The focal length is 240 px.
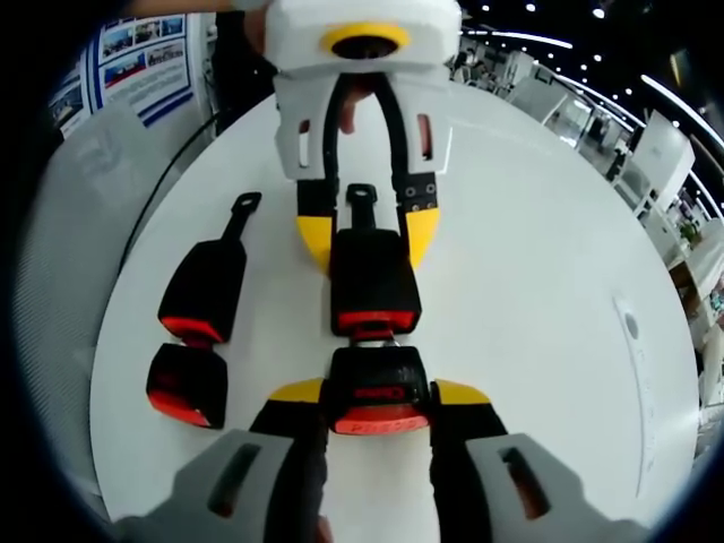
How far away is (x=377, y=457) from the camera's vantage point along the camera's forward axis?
0.345ft

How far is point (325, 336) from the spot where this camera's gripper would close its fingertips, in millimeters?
45

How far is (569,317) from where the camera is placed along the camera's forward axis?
0.545 feet

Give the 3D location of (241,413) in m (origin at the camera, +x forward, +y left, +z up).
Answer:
(0.110, 0.076, -0.081)

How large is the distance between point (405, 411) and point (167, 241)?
0.256 metres

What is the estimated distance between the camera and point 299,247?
18.4cm

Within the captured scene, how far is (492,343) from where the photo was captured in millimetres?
150

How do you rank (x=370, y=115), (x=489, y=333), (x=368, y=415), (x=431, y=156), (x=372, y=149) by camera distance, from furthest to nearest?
(x=370, y=115), (x=372, y=149), (x=489, y=333), (x=431, y=156), (x=368, y=415)

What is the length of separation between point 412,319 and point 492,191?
0.228m

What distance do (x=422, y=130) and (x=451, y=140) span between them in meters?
0.304

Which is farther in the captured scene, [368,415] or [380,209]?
[380,209]

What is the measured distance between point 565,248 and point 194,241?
0.409m

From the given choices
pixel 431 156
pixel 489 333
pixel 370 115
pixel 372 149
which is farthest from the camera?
pixel 370 115

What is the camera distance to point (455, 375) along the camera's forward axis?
13.6cm

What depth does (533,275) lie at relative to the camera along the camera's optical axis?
0.624 ft

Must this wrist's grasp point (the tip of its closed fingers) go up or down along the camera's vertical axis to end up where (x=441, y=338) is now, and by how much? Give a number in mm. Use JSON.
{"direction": "up", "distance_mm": 21}

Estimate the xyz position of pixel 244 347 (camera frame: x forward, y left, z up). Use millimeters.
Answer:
(134, 80, -46)

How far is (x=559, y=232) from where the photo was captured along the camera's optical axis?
23.9 cm

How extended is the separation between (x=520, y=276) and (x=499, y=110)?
91.1cm

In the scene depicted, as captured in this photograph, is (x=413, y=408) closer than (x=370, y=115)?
Yes

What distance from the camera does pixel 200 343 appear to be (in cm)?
12.1

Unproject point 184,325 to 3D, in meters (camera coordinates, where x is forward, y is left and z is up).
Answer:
(0.110, 0.111, -0.029)

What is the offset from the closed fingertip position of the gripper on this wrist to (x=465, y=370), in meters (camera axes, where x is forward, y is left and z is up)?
(0.013, -0.058, 0.001)

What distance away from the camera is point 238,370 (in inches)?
4.93

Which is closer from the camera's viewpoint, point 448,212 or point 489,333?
point 489,333

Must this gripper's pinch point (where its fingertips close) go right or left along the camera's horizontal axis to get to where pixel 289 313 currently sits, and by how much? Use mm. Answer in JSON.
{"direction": "left", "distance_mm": 58}

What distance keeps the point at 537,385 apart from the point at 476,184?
0.239 metres
